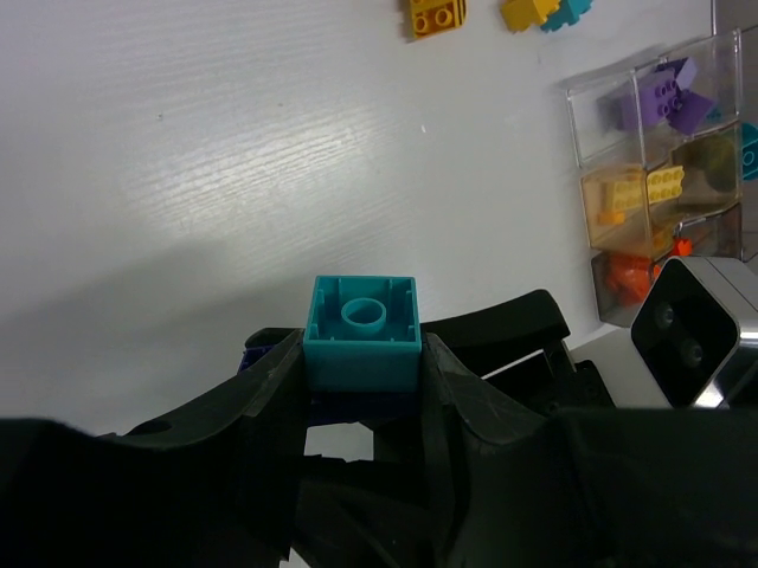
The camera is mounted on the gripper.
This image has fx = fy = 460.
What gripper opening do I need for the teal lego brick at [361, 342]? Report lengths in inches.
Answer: 1.3 inches
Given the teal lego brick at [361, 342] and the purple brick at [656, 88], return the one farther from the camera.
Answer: the purple brick
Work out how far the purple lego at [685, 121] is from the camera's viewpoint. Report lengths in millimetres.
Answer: 408 millimetres
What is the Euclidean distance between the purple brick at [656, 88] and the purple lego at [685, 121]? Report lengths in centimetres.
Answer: 4.4 centimetres
